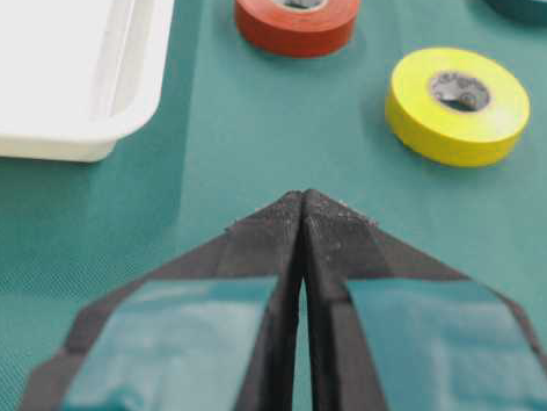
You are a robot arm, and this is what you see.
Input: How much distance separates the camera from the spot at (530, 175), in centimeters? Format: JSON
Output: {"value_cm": 37.4}
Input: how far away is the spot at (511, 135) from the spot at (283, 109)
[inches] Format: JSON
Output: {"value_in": 4.6}
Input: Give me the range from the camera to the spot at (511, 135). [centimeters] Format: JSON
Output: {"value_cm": 36.7}
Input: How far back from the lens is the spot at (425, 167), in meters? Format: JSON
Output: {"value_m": 0.369}
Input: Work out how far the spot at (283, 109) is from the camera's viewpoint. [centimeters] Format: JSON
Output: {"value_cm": 38.5}
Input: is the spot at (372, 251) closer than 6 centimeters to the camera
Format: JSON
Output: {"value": false}
